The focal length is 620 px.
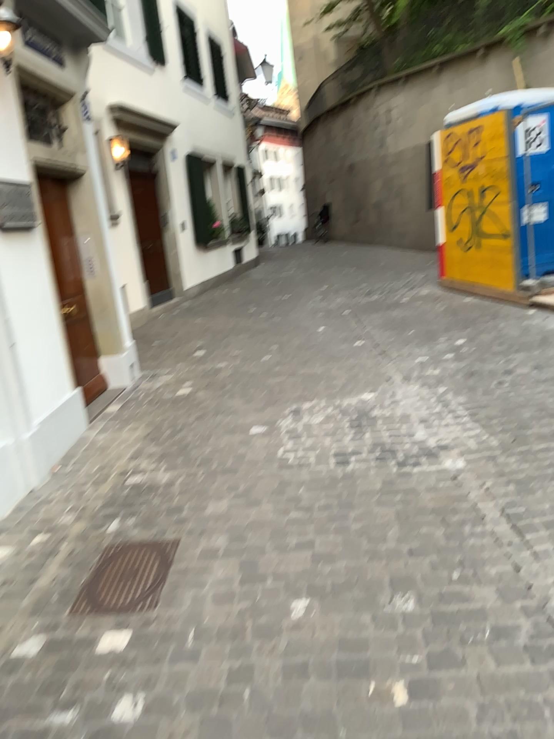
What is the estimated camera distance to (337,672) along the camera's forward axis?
6.53 feet

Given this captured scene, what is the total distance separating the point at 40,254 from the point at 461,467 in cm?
290

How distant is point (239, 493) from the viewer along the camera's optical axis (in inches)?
130

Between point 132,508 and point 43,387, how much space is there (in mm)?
1177

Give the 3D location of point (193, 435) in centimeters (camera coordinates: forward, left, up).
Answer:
(419, 58, -47)

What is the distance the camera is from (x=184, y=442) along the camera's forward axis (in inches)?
161

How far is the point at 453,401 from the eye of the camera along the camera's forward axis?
4434 mm

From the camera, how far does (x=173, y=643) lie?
220cm

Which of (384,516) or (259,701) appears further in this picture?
(384,516)

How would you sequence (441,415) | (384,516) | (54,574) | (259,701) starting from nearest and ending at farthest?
(259,701), (54,574), (384,516), (441,415)

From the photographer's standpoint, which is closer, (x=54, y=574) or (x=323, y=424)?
(x=54, y=574)

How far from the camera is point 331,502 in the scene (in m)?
3.11

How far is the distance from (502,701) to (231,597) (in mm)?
1049

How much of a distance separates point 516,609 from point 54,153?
14.2 feet

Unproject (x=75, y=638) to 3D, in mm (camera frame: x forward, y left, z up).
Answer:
(2285, 754, -1005)

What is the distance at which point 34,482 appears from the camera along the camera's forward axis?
3.64m

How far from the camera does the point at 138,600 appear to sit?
2477 mm

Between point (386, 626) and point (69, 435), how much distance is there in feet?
9.11

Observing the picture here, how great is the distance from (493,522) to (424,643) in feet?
2.93

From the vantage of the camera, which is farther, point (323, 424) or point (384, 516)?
point (323, 424)

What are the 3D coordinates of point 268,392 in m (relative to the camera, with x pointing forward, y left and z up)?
(4.97, 0.08, -0.20)

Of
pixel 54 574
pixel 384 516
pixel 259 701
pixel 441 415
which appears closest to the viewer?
pixel 259 701

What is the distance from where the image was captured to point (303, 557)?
8.71 ft
